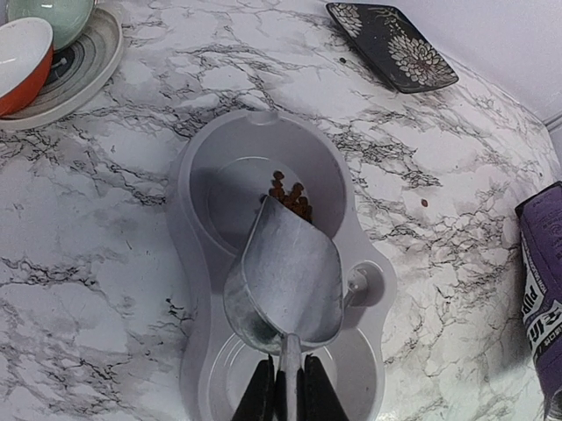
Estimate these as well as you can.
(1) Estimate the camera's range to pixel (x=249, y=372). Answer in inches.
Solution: 8.2 inches.
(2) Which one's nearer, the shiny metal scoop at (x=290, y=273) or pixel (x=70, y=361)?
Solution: The shiny metal scoop at (x=290, y=273).
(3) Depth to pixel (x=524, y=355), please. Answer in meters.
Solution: 0.315 meters.
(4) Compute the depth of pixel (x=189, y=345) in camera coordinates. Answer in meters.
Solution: 0.204 meters.
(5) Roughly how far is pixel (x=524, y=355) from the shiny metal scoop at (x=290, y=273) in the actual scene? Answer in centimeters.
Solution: 44.8 centimeters.
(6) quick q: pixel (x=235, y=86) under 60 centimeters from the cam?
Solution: Yes.
